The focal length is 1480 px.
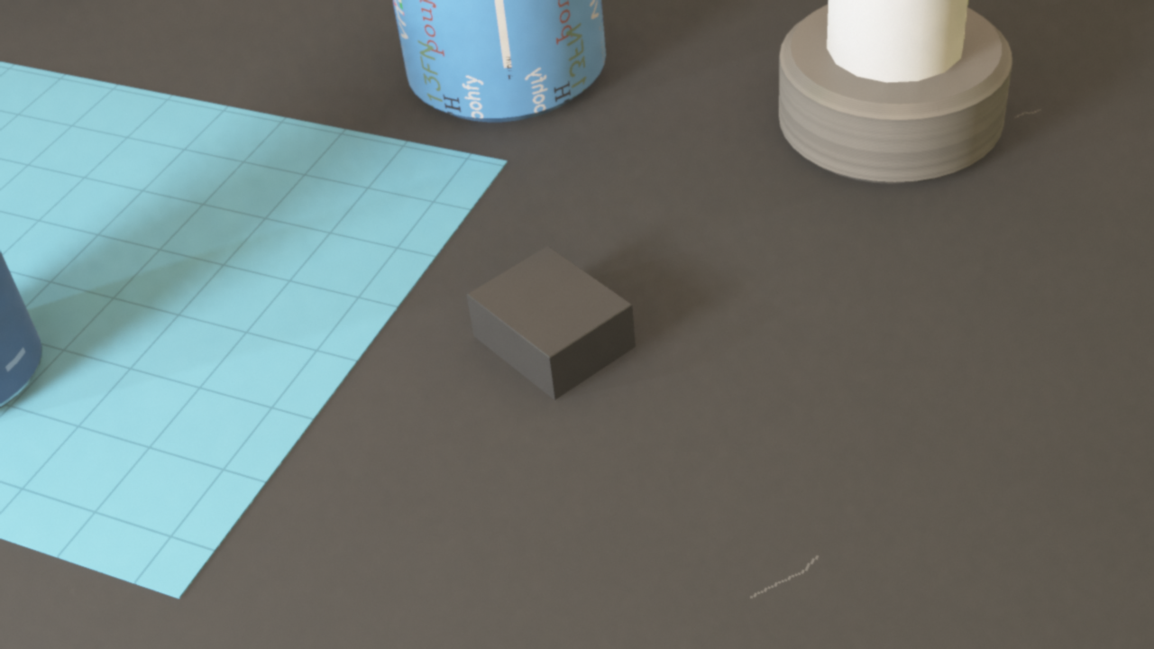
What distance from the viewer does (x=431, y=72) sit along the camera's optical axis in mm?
580

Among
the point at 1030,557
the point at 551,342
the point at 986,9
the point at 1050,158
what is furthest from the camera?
the point at 986,9

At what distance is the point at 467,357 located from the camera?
0.49 metres

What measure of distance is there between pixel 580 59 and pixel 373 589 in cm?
24.8

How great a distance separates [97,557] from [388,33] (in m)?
0.29

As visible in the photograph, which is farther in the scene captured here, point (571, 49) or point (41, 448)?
point (571, 49)

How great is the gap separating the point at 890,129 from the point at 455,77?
168 millimetres

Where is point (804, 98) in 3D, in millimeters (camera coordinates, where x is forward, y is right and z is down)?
(535, 82, -82)

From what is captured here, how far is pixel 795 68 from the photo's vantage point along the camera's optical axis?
1.775ft

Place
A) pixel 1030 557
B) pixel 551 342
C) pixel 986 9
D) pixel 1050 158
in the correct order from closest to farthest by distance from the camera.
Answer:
pixel 1030 557 < pixel 551 342 < pixel 1050 158 < pixel 986 9

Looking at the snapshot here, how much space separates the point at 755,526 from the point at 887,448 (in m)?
0.05

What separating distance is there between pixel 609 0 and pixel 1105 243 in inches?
9.86

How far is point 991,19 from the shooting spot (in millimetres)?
617

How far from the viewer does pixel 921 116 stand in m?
0.52

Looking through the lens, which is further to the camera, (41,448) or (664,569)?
(41,448)

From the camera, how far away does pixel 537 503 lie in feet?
1.45

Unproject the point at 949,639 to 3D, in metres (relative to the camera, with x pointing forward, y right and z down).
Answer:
(0.395, 0.099, 0.084)

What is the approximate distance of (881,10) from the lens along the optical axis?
0.51m

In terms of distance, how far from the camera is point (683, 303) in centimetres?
50.3

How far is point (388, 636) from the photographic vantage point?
1.349 ft

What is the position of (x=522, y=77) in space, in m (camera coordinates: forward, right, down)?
(0.572, -0.021, -0.095)

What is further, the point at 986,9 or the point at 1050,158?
the point at 986,9

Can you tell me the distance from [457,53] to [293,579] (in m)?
0.23
